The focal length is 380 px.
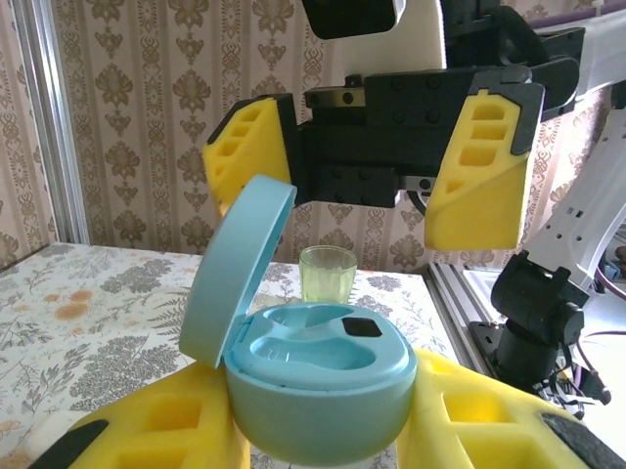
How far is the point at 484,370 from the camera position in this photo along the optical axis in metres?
0.477

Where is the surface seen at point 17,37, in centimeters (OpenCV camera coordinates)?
(-49.4, -32.6, 62.4)

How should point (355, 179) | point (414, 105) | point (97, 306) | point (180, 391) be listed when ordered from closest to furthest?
1. point (180, 391)
2. point (414, 105)
3. point (355, 179)
4. point (97, 306)

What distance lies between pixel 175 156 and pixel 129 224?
0.180m

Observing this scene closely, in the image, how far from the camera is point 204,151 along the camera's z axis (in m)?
0.173

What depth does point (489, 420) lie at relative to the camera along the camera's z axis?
3.02 inches

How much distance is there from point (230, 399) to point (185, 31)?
70.4 centimetres

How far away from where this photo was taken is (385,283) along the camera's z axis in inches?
26.47

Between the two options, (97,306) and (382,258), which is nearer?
(97,306)

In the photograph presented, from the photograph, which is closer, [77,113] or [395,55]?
[395,55]

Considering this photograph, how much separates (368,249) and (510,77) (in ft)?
2.052

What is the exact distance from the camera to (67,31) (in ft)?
2.130

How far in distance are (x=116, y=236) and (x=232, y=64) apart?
42.3cm

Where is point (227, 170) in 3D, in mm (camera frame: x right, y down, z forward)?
(-37, -27, 158)

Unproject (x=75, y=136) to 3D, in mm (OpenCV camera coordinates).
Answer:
(-456, -187, 715)

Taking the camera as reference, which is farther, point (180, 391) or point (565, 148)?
point (565, 148)

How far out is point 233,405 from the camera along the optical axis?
0.080m

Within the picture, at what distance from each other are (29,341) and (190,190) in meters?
0.367

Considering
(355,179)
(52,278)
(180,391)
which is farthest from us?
(52,278)

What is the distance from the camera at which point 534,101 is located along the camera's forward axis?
0.129 meters

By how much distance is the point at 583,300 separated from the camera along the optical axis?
15.94 inches

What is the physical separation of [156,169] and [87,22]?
0.264 metres

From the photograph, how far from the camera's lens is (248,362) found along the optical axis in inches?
3.08
